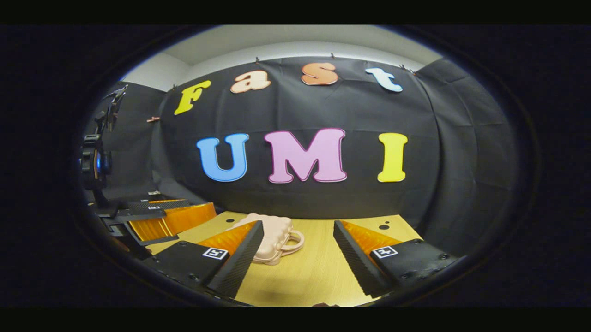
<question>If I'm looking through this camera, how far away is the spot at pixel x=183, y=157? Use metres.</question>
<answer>0.612</answer>
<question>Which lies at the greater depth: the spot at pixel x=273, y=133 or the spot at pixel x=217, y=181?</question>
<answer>spot at pixel x=217, y=181</answer>
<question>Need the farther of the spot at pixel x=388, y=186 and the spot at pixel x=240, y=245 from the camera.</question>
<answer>spot at pixel x=388, y=186</answer>
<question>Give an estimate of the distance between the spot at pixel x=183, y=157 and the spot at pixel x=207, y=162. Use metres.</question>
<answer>0.183</answer>
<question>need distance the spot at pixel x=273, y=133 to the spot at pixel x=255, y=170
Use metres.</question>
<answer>0.220</answer>
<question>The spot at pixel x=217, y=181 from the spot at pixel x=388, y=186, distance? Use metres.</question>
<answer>0.921</answer>
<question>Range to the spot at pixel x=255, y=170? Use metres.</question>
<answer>0.648</answer>
